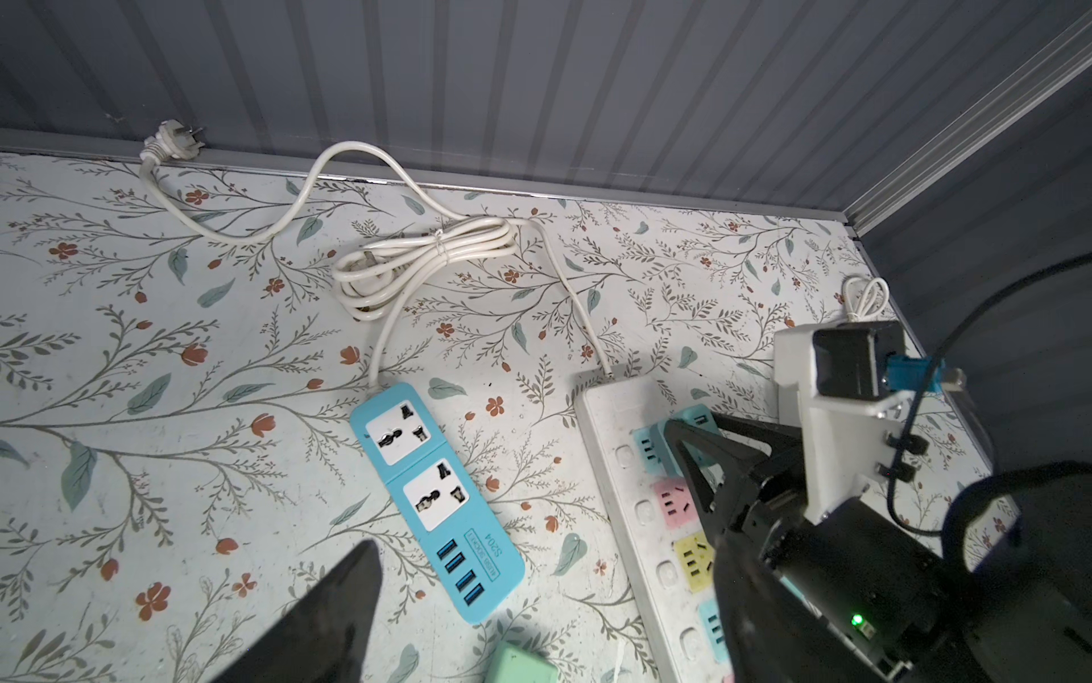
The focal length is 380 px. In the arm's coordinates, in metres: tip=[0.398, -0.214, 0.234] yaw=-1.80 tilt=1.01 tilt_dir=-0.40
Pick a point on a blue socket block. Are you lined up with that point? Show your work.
Blue socket block: at (472, 553)
Going straight down, the gripper lands at: (467, 573)
Gap right in the picture ≈ 0.002 m
Gap up in the picture ≈ 0.011 m
Picture right, in the arm's axes = (cos(yaw), sin(yaw)) = (cos(-1.80), sin(-1.80)) = (-0.227, -0.974)
Picture up, in the arm's axes = (-sin(yaw), cos(yaw)) = (0.974, -0.227)
Move = gap right × picture right + gap up × picture up = 0.002 × (-0.227, -0.974) + 0.011 × (0.974, -0.227) = (0.010, -0.004) m
Goal = tip + move = (0.398, -0.214) + (0.010, -0.004) = (0.408, -0.218) m
Length of the move = √(0.010² + (-0.004)²) = 0.011 m
Lined up (within 0.02 m)? 0.011 < 0.02, so yes
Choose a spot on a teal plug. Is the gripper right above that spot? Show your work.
Teal plug: at (509, 662)
Going straight down, the gripper lands at: (467, 573)
Gap right in the picture ≈ 0.031 m
Gap up in the picture ≈ -0.046 m
Picture right, in the arm's axes = (cos(yaw), sin(yaw)) = (cos(-1.80), sin(-1.80)) = (-0.227, -0.974)
Picture up, in the arm's axes = (-sin(yaw), cos(yaw)) = (0.974, -0.227)
Move = gap right × picture right + gap up × picture up = 0.031 × (-0.227, -0.974) + (-0.046) × (0.974, -0.227) = (-0.052, -0.020) m
Goal = tip + move = (0.398, -0.214) + (-0.052, -0.020) = (0.346, -0.234) m
Length of the move = √((-0.052)² + (-0.020)²) = 0.056 m
Lined up (within 0.02 m)? 0.056 ≥ 0.02, so no
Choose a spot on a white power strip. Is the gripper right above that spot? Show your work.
White power strip: at (620, 406)
Going straight down, the gripper lands at: (467, 573)
Gap right in the picture ≈ 0.120 m
Gap up in the picture ≈ 0.118 m
Picture right, in the arm's axes = (cos(yaw), sin(yaw)) = (cos(-1.80), sin(-1.80)) = (-0.227, -0.974)
Picture up, in the arm's axes = (-sin(yaw), cos(yaw)) = (0.974, -0.227)
Move = gap right × picture right + gap up × picture up = 0.120 × (-0.227, -0.974) + 0.118 × (0.974, -0.227) = (0.088, -0.144) m
Goal = tip + move = (0.398, -0.214) + (0.088, -0.144) = (0.486, -0.358) m
Length of the move = √(0.088² + (-0.144)²) = 0.169 m
Lined up (within 0.02 m)? 0.169 ≥ 0.02, so no
